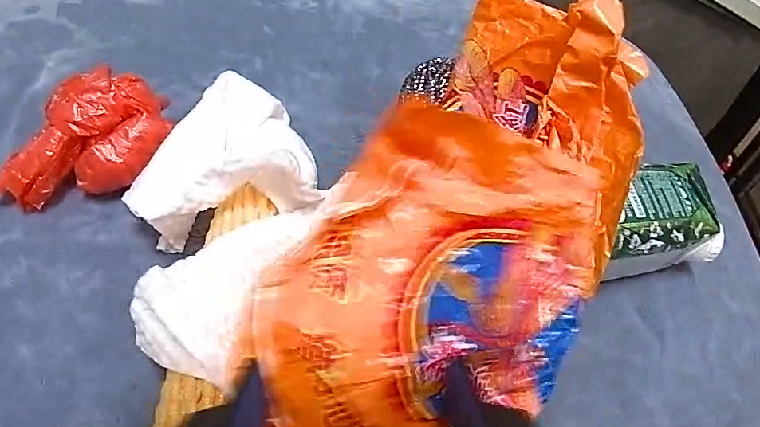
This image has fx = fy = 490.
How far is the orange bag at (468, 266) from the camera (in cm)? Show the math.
Real size ≈ 7.0 cm
Endpoints: (346, 174), (567, 341)
Size in pixels = √((567 − 346)² + (341 − 174)²) = 277 px
Depth = focal length × real size / size in pixels = 490 × 7.0 / 277 = 12.4 cm
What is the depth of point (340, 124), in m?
0.247
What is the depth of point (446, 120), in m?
0.122
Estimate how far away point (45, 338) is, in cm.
15.5
